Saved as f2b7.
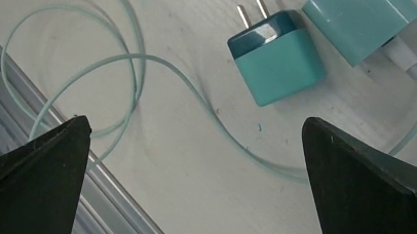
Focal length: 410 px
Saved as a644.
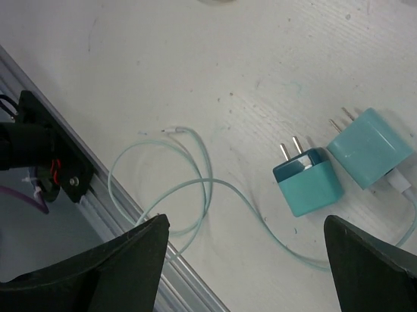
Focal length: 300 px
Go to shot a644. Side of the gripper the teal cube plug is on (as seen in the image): right
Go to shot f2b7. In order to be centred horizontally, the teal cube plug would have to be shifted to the left.
